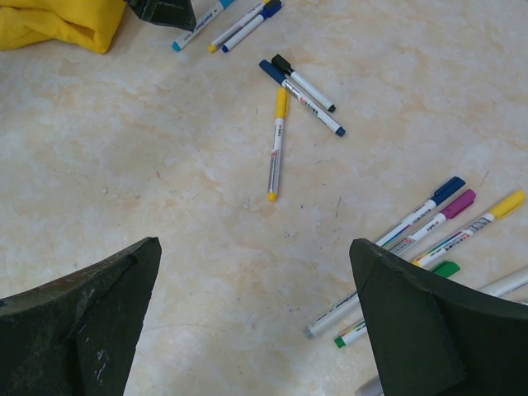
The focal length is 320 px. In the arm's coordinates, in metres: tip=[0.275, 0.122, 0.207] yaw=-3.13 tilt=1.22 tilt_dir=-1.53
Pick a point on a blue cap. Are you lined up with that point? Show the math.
Blue cap: pixel (455, 183)
Going straight down, the gripper lands at: (273, 284)
Gap right in the image ≈ 0.193 m
Gap up in the image ≈ 0.099 m
Image right, in the arm's axes = (cos(yaw), sin(yaw)) = (cos(-3.13), sin(-3.13)) = (-1.000, -0.012)
Image up, in the arm's axes = (-sin(yaw), cos(yaw)) = (0.012, -1.000)
Move = gap right × image right + gap up × image up = 0.193 × (-1.000, -0.012) + 0.099 × (0.012, -1.000) = (-0.192, -0.101) m
Target = tip + move = (0.275, 0.122) + (-0.192, -0.101) = (0.083, 0.021) m
Length of the move = √((-0.192)² + (-0.101)²) = 0.217 m
Lined up (within 0.02 m)? 0.217 ≥ 0.02, so no
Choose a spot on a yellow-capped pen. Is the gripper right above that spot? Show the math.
Yellow-capped pen: pixel (510, 204)
Going straight down, the gripper lands at: (273, 284)
Gap right in the image ≈ 0.243 m
Gap up in the image ≈ 0.075 m
Image right, in the arm's axes = (cos(yaw), sin(yaw)) = (cos(-3.13), sin(-3.13)) = (-1.000, -0.012)
Image up, in the arm's axes = (-sin(yaw), cos(yaw)) = (0.012, -1.000)
Move = gap right × image right + gap up × image up = 0.243 × (-1.000, -0.012) + 0.075 × (0.012, -1.000) = (-0.242, -0.078) m
Target = tip + move = (0.275, 0.122) + (-0.242, -0.078) = (0.033, 0.044) m
Length of the move = √((-0.242)² + (-0.078)²) = 0.254 m
Lined up (within 0.02 m)? 0.254 ≥ 0.02, so no
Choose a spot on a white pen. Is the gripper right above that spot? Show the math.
White pen: pixel (279, 62)
Going straight down, the gripper lands at: (273, 284)
Gap right in the image ≈ 0.010 m
Gap up in the image ≈ 0.265 m
Image right, in the arm's axes = (cos(yaw), sin(yaw)) = (cos(-3.13), sin(-3.13)) = (-1.000, -0.012)
Image up, in the arm's axes = (-sin(yaw), cos(yaw)) = (0.012, -1.000)
Move = gap right × image right + gap up × image up = 0.010 × (-1.000, -0.012) + 0.265 × (0.012, -1.000) = (-0.007, -0.265) m
Target = tip + move = (0.275, 0.122) + (-0.007, -0.265) = (0.268, -0.143) m
Length of the move = √((-0.007)² + (-0.265)²) = 0.265 m
Lined up (within 0.02 m)? 0.265 ≥ 0.02, so no
